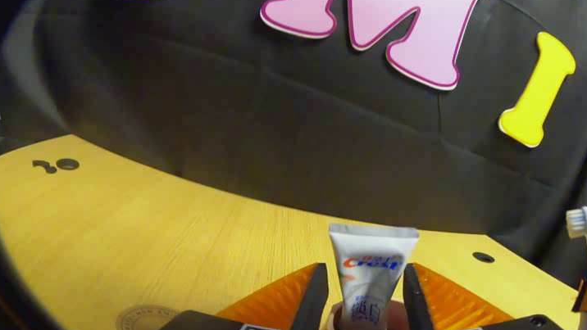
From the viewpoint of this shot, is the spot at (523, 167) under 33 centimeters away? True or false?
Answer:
False.
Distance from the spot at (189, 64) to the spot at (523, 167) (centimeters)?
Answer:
73.2
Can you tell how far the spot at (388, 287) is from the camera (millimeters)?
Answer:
112
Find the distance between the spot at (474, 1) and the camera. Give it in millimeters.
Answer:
312
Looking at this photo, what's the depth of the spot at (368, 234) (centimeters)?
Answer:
10.6
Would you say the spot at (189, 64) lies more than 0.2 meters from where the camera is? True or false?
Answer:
True.
